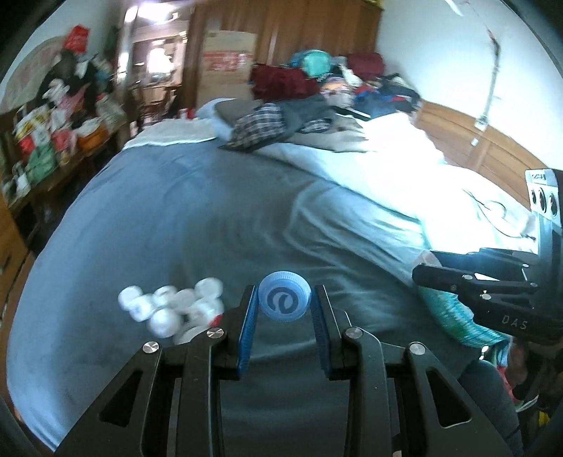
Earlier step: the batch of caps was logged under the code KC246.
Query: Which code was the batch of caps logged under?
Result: The batch was logged under the code KC246.
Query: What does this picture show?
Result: It shows a gripper's view of a bed in a cluttered room, with round caps lying on the cover.
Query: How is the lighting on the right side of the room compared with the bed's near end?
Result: The right side is much brighter, while the near end of the bed is dimmer.
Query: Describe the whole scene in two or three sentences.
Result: A bed with a blue-grey cover fills most of a room, with a group of white caps and a single blue cap lying on it. Clothes and other fabric are piled at the far end, and a cluttered surface with bags stands on the left. Black gripper fingers reach in from the bottom, and another black mechanical device is visible on the right.
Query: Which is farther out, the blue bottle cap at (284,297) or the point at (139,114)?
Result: point at (139,114)
